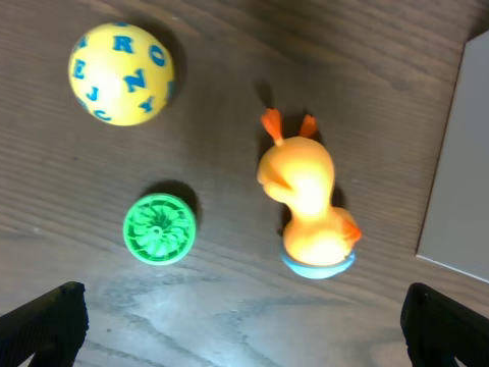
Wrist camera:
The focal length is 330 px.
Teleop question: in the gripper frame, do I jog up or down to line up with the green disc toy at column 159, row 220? Down
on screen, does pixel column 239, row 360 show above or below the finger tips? Below
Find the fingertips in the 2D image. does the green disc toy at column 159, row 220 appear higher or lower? Higher
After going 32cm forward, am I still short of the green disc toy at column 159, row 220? No
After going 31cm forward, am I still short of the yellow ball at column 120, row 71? No
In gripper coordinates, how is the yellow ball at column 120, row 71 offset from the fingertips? Left 2.7in / up 1.8in / forward 5.2in
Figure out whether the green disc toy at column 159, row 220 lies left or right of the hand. Left
